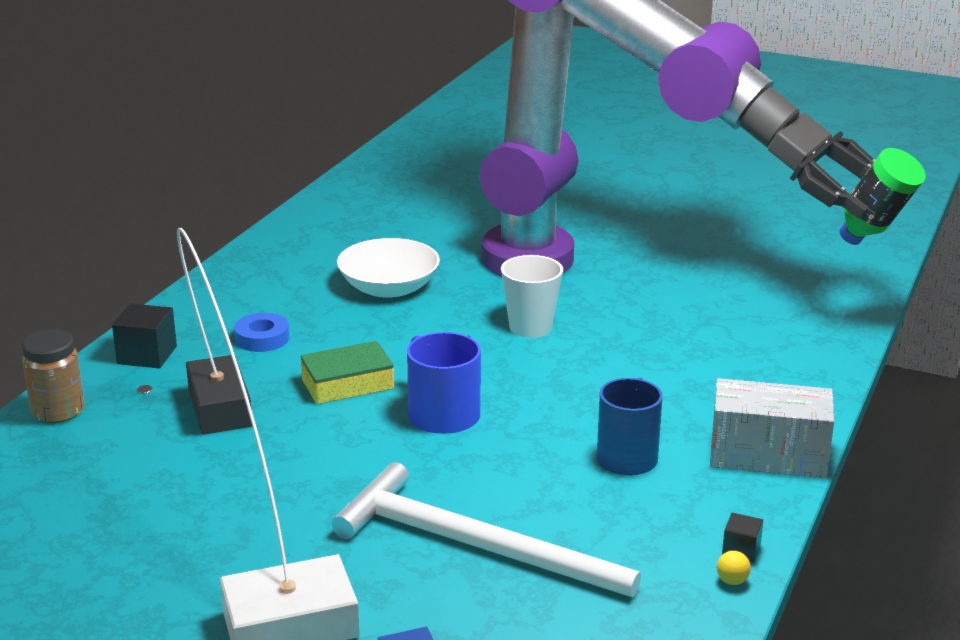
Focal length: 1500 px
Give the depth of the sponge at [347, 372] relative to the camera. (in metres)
Roughly 1.74 meters from the viewpoint.
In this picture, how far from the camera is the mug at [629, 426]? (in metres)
Somewhere near 1.58 meters.
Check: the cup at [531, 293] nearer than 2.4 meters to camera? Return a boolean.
True
